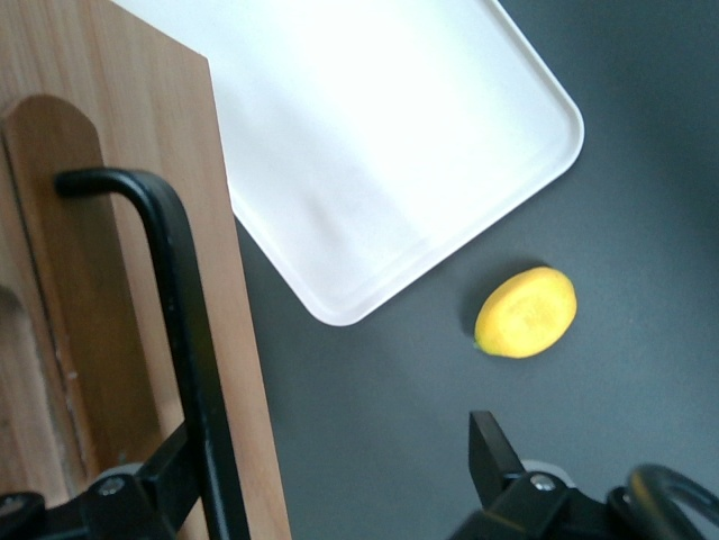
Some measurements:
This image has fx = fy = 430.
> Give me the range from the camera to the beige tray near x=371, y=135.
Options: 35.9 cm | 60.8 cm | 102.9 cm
35.9 cm
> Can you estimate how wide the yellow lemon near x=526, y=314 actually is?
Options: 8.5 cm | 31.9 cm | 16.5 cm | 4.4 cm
8.5 cm
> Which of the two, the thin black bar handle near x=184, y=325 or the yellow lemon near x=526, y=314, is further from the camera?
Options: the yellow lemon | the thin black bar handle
the yellow lemon
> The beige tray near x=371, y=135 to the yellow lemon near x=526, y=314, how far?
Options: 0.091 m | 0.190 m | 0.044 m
0.190 m
